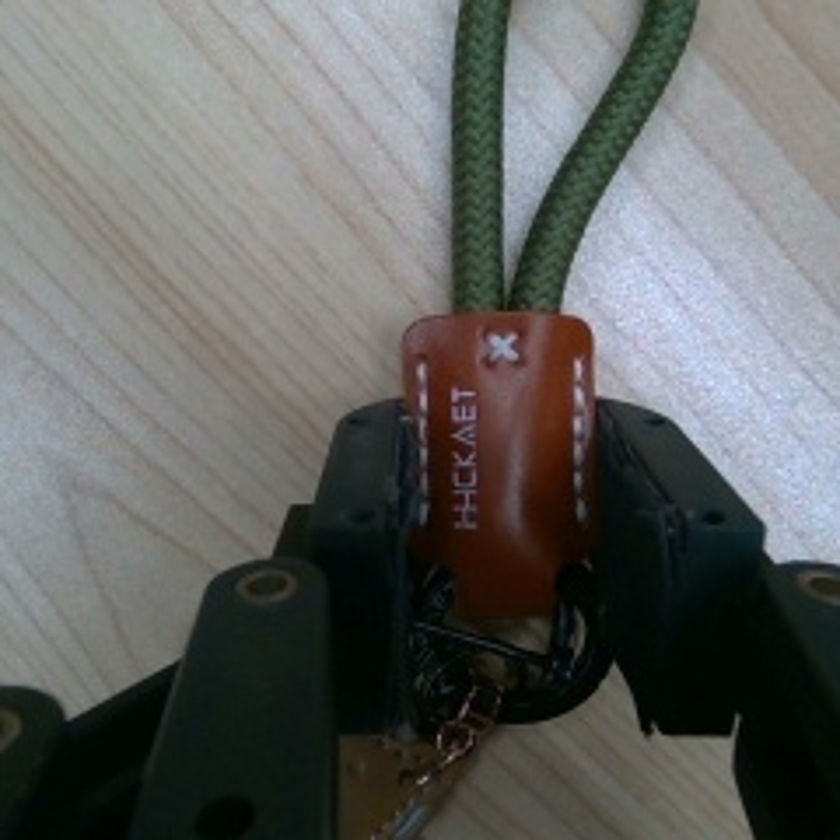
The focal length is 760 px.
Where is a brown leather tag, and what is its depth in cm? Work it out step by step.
Location: (495, 365)
Edges: (498, 313), (498, 617)
Size in the image = 617 − 313 = 304 px
Actual size ≈ 3.4 cm
Distance from the camera = focal length × actual size ÷ size in the image = 760 × 3.4 ÷ 304 = 8.5 cm
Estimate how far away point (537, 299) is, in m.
0.090
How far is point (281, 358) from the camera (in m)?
0.111
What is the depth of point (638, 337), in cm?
11.0
